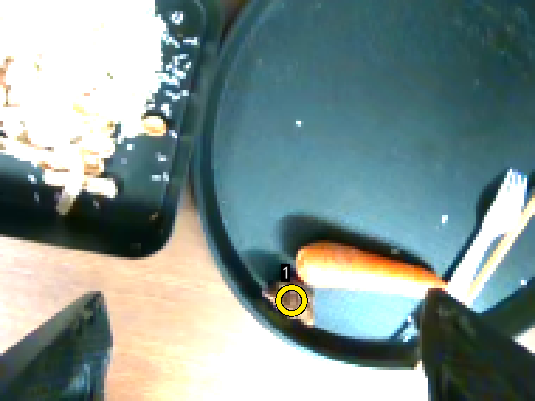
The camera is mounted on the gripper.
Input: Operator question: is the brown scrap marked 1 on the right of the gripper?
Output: Yes
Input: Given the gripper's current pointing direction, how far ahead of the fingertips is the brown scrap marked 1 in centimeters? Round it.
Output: 21 centimetres
